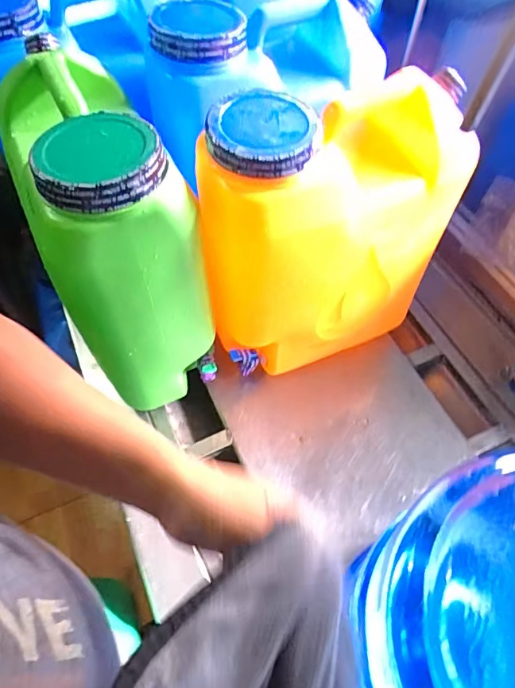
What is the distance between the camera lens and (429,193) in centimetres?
56.5

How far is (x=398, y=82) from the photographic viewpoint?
56.8 centimetres

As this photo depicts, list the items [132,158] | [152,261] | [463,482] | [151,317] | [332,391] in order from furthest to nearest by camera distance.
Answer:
1. [332,391]
2. [151,317]
3. [152,261]
4. [132,158]
5. [463,482]

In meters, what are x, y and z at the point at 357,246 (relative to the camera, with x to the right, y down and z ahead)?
(0.118, -0.115, 0.553)

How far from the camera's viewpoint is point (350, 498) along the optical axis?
689 millimetres

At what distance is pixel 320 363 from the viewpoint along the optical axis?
81.5cm

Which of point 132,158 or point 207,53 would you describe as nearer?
point 132,158

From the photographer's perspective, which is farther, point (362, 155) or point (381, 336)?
point (381, 336)

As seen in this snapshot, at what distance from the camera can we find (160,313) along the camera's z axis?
1.804 feet

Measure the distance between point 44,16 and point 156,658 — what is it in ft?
2.646

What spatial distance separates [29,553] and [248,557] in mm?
168

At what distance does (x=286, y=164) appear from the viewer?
465 mm

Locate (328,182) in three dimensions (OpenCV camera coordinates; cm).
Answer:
(7.8, -17.6, 50.9)

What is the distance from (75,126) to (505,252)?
0.721 metres

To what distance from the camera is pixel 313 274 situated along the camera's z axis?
0.570 meters

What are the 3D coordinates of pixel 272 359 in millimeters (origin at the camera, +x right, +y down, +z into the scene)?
(24, 25, 754)

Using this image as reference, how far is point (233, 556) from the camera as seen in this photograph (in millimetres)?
282

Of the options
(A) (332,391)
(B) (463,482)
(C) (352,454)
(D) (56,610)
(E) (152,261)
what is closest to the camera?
(D) (56,610)

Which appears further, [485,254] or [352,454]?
[485,254]

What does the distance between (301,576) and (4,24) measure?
28.81 inches

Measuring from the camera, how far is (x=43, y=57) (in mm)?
538

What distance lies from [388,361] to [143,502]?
55.8cm

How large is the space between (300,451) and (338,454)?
5.8 cm
